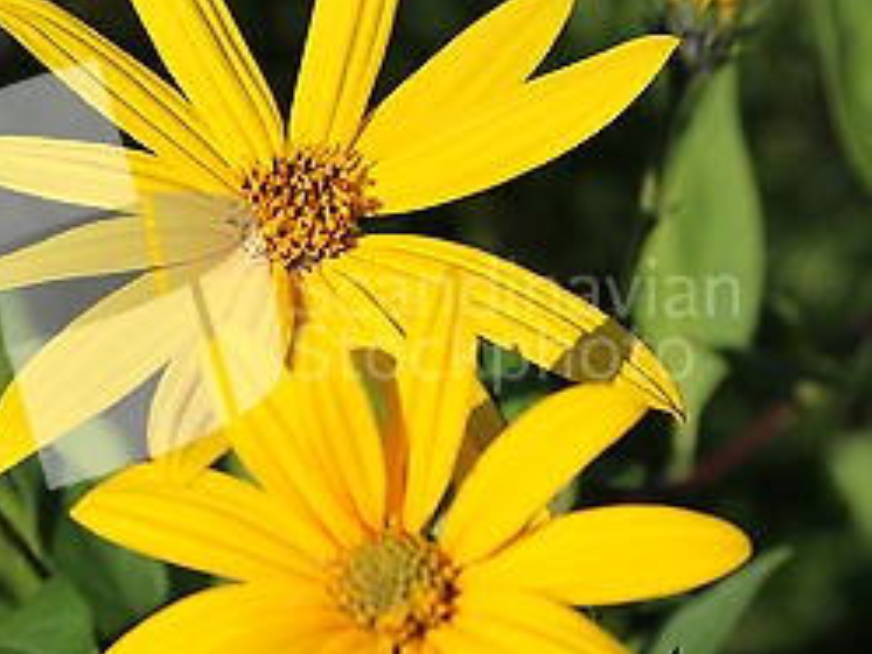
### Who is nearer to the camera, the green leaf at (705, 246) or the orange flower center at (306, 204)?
orange flower center

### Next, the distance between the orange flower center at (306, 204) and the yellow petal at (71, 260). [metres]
0.024

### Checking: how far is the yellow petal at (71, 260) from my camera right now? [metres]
0.274

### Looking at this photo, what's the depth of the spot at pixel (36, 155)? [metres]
0.278

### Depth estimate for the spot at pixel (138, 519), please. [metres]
0.259

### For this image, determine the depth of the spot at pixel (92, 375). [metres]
0.267

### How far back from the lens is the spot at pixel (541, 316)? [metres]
0.266

